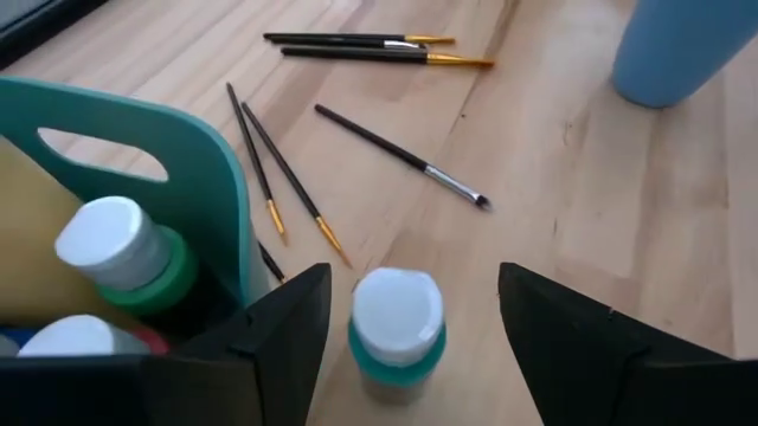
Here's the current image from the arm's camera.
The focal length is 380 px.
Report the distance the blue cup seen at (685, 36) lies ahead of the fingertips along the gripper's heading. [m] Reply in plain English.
The axial distance from the jaws to the blue cup seen at (685, 36) is 0.168 m.
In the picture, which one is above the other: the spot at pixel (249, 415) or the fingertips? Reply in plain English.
The fingertips appear above the spot at pixel (249, 415) in the picture.
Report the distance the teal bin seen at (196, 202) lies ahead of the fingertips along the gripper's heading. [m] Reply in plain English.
The axial distance from the jaws to the teal bin seen at (196, 202) is 0.055 m.
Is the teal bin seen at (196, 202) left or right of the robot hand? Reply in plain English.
The teal bin seen at (196, 202) lies to the gripper's left.
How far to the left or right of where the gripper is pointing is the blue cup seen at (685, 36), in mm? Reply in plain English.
The side offset from the fingertips to the blue cup seen at (685, 36) works out to 181 mm right.
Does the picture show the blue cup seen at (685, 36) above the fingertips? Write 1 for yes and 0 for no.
1.
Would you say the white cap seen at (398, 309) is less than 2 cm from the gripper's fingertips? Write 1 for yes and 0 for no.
1
